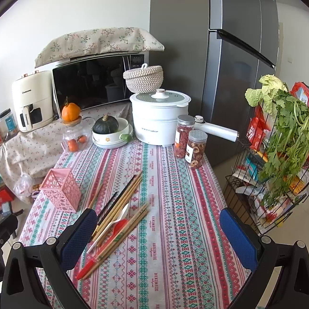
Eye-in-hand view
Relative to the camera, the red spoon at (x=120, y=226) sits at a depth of 0.30 m.
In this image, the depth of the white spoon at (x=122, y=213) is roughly 0.33 m.
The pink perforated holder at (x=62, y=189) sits 0.27 m from the camera.
